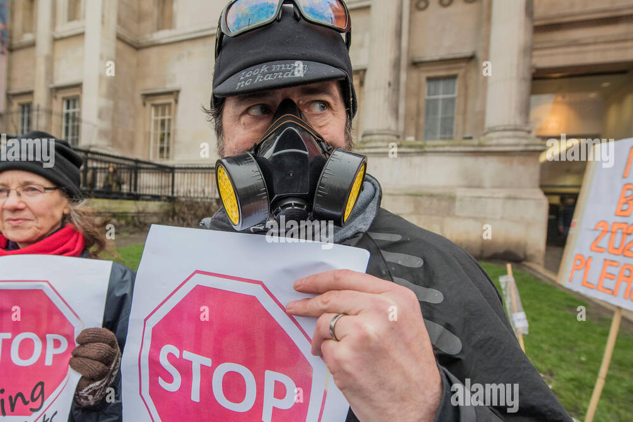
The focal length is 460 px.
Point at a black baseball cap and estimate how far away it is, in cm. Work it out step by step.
Pixel: (282, 59)
Opposite edges: (215, 62), (348, 56)
Span in pixels = sqrt((348 - 215)^2 + (62 - 56)^2) = 133 px
Real span ≈ 17.9 cm
Distance = focal length * real span / span in pixels = 460 * 17.9 / 133 = 61.9 cm
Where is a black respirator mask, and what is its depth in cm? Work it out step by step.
Pixel: (290, 176)
Opposite edges: (218, 184), (365, 167)
Span in pixels = sqrt((365 - 218)^2 + (184 - 167)^2) = 148 px
Real span ≈ 18.1 cm
Distance = focal length * real span / span in pixels = 460 * 18.1 / 148 = 56.3 cm
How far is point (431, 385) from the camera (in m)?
0.412
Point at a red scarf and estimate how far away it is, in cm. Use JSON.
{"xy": [43, 246], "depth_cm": 86.3}
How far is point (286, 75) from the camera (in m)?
0.584
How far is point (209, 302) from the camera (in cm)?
53.6
